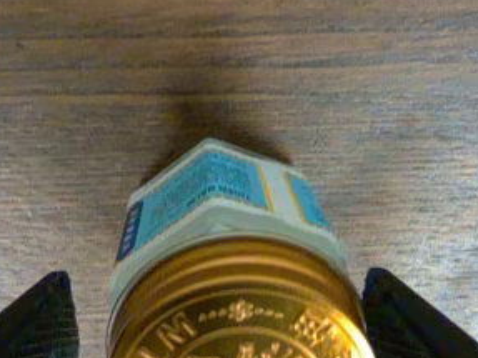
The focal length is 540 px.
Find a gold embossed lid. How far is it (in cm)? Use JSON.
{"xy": [239, 325], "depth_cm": 7.4}
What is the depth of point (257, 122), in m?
0.124
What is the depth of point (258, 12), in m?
0.117
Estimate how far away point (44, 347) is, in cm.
7.9
